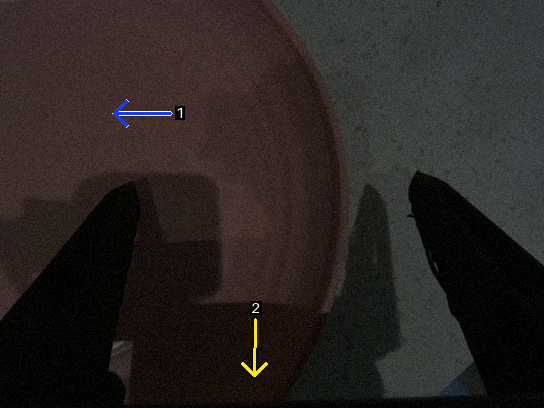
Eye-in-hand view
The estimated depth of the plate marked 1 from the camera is 13.1 cm.
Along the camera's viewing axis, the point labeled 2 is 12.0 cm out.
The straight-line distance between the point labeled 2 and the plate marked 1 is 10.4 cm.
